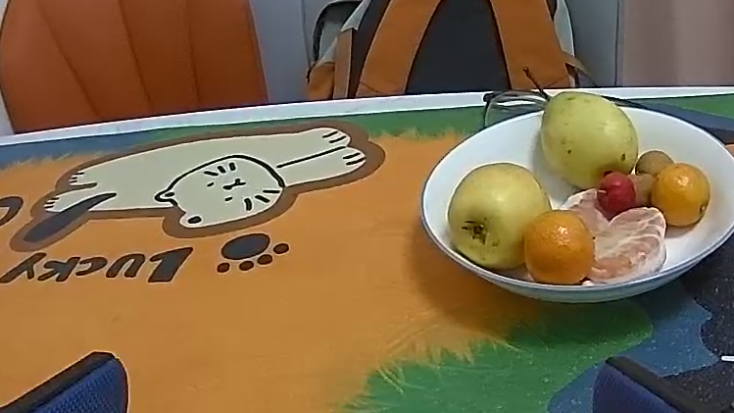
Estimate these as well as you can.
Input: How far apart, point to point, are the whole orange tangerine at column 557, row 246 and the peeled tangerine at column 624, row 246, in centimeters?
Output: 4.9 centimeters.
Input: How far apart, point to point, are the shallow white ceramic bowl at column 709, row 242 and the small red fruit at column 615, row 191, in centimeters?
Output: 7.2 centimeters.
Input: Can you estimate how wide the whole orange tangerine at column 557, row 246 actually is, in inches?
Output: 1.5 inches.
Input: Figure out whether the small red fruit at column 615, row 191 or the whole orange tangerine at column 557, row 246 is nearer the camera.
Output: The whole orange tangerine.
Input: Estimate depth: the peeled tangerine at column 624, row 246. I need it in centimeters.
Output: 38.5 centimeters.
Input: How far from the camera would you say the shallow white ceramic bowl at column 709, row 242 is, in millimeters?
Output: 377 millimeters.
